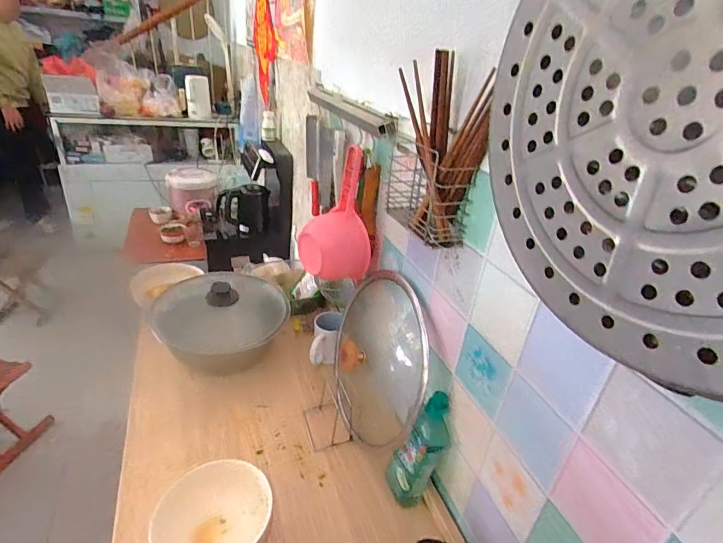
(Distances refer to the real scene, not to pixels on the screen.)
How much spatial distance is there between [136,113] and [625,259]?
275.6 centimetres

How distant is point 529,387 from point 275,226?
1.200 metres

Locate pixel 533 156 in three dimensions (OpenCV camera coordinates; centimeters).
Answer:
(12.3, -8.2, 29.4)

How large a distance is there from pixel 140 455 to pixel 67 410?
121.4cm

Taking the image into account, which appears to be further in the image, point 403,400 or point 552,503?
point 403,400

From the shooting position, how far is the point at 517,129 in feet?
0.998

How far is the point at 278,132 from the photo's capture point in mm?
1547

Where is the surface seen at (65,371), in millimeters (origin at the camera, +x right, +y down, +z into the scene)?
(-1198, 404, 1671)

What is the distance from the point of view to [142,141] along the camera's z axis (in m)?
2.484

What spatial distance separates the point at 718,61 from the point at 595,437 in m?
0.333

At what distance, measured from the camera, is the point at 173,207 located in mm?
2114

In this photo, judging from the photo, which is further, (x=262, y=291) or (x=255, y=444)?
(x=262, y=291)

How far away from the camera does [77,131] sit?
7.700ft

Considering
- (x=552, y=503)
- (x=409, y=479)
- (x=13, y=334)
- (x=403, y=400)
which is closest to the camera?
(x=552, y=503)

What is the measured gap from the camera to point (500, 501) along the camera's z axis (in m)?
0.542

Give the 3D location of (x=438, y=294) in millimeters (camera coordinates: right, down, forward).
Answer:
(119, 35, 635)

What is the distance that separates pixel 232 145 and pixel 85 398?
63.45 inches

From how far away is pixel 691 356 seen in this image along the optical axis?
21.3cm

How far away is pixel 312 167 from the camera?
1.124 m

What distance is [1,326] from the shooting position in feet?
6.668

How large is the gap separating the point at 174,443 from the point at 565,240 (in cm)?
74.3

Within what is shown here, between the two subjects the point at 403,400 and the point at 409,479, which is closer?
the point at 409,479

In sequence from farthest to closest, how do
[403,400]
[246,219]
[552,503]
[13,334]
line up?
[13,334]
[246,219]
[403,400]
[552,503]
